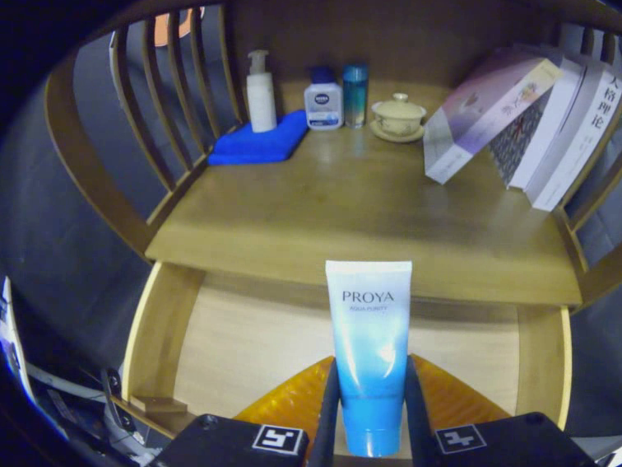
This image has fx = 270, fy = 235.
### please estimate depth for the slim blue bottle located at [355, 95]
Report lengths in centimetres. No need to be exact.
38 cm.

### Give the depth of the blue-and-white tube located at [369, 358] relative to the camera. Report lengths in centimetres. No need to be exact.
12 cm.

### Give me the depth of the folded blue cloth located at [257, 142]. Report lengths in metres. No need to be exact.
0.40 m.

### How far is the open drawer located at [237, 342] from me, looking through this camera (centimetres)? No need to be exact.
33 cm.

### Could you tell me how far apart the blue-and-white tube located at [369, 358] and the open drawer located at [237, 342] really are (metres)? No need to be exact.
0.27 m.

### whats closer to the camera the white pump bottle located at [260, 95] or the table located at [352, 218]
The table.

